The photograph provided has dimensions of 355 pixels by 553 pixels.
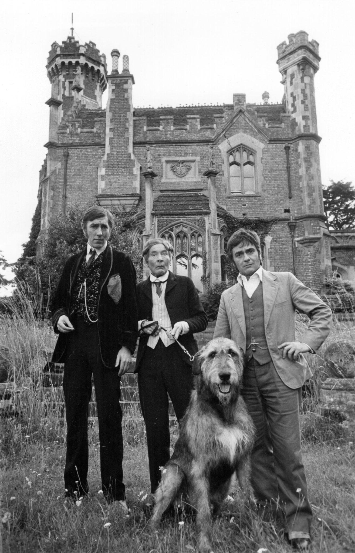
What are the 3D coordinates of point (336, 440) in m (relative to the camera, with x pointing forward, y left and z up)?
(4.37, -1.66, -1.72)

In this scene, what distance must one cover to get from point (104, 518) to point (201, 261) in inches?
567

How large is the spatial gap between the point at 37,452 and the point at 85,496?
1443 mm

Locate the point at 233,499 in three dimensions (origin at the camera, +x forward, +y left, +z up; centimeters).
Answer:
(305, -41, -163)

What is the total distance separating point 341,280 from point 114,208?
1045cm

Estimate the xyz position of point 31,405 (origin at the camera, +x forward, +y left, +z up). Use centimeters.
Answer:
(508, 178, -157)

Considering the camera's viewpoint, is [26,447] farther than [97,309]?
Yes

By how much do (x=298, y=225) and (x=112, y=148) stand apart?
9.23 m

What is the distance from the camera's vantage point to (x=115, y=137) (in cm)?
1961

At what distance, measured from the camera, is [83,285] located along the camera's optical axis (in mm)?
3426

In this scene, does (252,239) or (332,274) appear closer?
(252,239)

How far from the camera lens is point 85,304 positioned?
3340 mm

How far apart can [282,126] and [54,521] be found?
20.1 metres

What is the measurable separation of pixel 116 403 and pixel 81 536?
900 millimetres

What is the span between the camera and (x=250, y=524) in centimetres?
253

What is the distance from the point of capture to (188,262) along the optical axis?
54.8 ft

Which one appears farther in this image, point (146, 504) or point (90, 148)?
point (90, 148)

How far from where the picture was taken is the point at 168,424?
3305 millimetres

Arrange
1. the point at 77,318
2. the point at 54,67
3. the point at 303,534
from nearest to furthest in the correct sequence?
the point at 303,534 → the point at 77,318 → the point at 54,67

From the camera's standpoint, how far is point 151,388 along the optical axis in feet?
10.8

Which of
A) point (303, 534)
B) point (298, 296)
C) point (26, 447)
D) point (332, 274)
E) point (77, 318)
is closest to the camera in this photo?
point (303, 534)

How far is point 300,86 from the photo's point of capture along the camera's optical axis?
19.8m

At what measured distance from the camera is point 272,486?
111 inches
